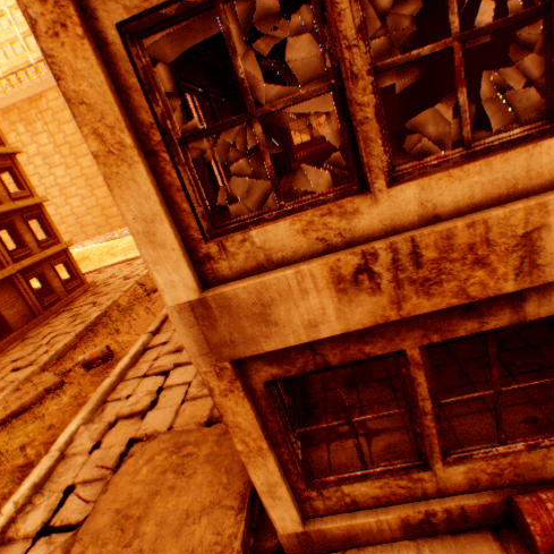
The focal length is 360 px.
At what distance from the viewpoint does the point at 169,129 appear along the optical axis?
278 centimetres

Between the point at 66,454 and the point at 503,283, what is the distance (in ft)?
28.0

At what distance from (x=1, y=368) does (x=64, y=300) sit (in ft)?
26.3

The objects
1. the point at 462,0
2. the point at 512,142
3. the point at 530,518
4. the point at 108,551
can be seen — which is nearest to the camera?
the point at 512,142

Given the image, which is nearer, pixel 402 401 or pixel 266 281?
pixel 266 281

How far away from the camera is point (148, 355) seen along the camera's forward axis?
10.8 metres

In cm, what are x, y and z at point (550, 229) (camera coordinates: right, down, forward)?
(201, -34, 266)

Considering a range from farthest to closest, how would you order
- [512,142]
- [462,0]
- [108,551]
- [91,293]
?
1. [91,293]
2. [462,0]
3. [108,551]
4. [512,142]

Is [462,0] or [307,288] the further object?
[462,0]

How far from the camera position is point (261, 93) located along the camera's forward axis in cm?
1149

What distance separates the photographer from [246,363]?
341 centimetres

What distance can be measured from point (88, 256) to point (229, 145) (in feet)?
117

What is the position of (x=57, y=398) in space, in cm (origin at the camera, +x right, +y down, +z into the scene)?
(-623, 346, 1021)

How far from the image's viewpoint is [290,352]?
3338 millimetres

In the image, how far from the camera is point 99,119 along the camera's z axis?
103 inches

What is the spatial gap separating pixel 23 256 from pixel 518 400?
24.8m

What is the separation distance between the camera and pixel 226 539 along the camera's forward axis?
4.10m

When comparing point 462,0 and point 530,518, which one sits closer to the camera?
point 530,518

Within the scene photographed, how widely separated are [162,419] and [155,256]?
567 centimetres

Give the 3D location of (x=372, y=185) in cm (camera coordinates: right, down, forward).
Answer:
(72, -68, 276)

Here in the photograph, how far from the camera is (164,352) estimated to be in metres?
10.4

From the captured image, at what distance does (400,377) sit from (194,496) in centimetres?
340

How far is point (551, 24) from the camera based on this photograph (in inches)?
94.3
